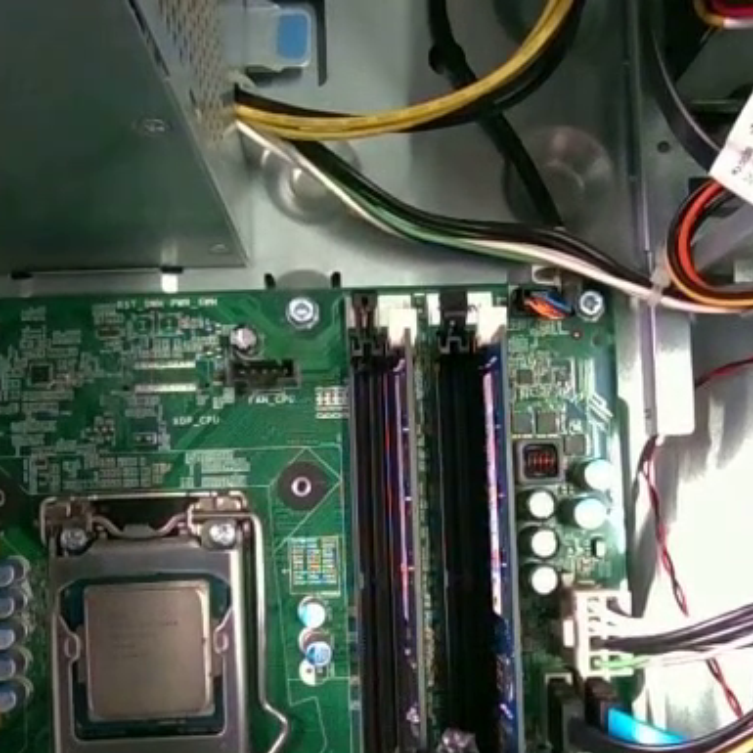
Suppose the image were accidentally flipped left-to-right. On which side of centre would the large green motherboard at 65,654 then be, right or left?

right

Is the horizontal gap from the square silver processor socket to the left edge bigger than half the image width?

no

